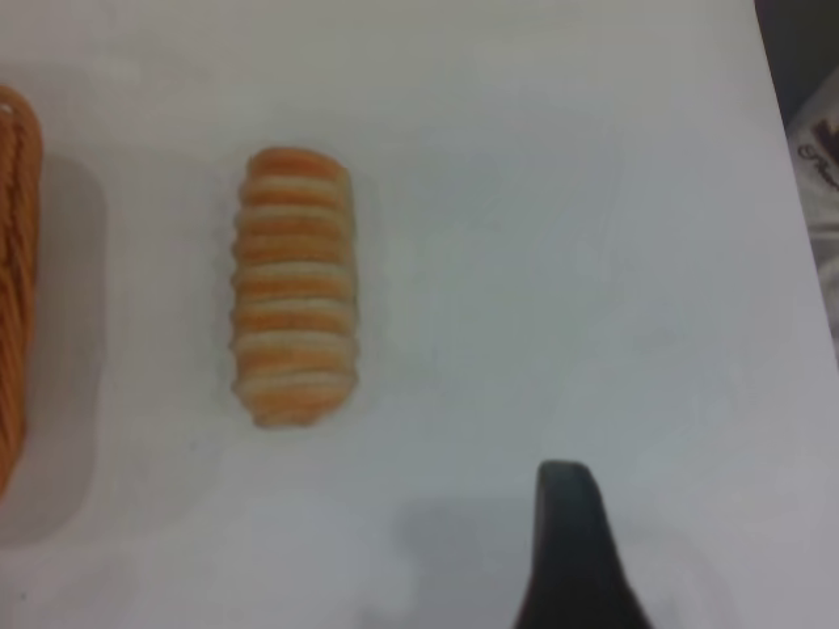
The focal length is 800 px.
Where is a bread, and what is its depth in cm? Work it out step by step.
Location: (295, 286)
Edge pixels: (294, 148), (294, 425)
Span in the image = 425 - 148 = 277 px
Real span: about 14.4 cm
Depth = focal length * real span / span in the image = 800 * 14.4 / 277 = 41.6 cm
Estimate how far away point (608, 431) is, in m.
0.43
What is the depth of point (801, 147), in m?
0.56
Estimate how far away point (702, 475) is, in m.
0.43
